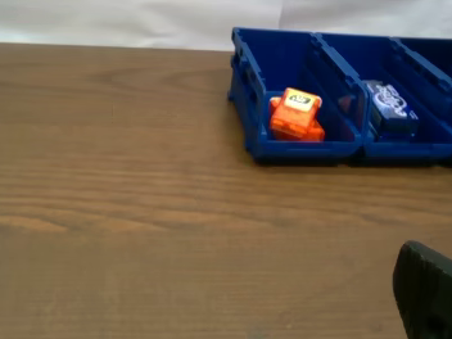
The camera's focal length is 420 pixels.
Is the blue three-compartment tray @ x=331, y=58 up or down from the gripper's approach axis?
down
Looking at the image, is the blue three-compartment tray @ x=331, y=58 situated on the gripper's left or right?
right
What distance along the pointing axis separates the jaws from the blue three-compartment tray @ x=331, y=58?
34.9 centimetres
